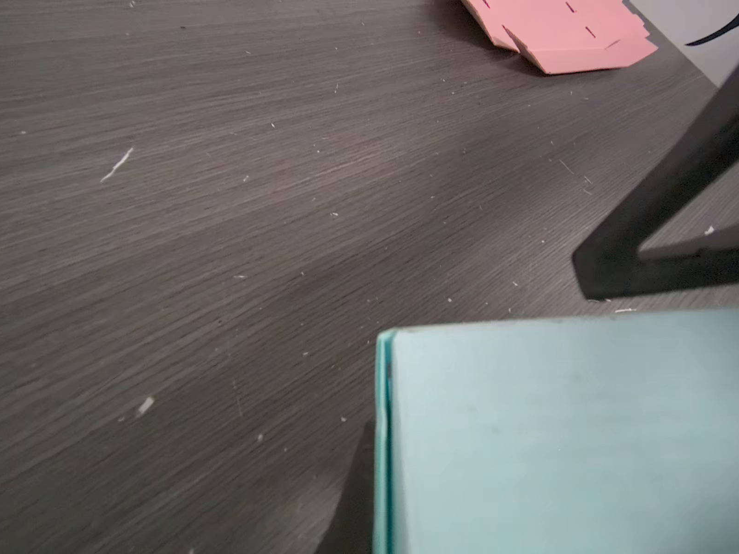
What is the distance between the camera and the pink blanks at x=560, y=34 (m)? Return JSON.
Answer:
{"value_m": 0.329}
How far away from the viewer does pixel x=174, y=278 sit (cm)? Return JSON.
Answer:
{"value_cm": 15.5}
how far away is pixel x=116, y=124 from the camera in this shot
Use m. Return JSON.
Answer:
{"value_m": 0.177}
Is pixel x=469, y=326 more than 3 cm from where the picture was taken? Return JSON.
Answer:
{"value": true}
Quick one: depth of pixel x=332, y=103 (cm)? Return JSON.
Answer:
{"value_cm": 21.7}
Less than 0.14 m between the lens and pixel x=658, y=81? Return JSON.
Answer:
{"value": false}
